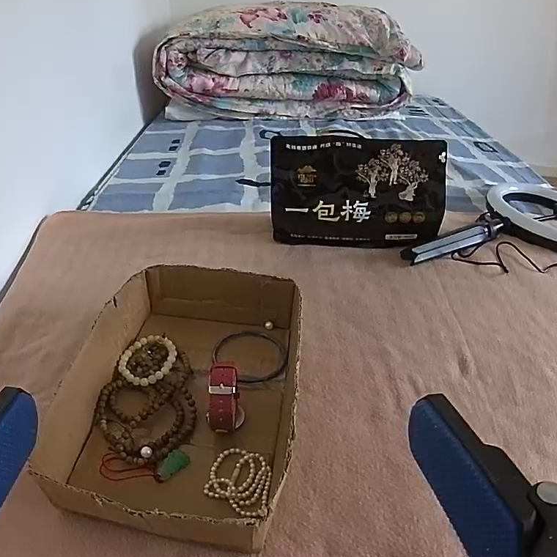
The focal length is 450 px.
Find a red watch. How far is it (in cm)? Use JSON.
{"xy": [223, 374], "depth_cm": 34.1}
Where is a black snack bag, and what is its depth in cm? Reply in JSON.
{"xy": [336, 188], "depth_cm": 56.6}
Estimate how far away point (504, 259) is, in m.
0.56
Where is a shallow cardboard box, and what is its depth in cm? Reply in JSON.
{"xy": [190, 304], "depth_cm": 47.9}
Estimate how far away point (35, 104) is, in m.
0.63
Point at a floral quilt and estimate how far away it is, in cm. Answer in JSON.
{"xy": [280, 59], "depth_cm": 112.2}
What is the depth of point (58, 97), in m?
0.70
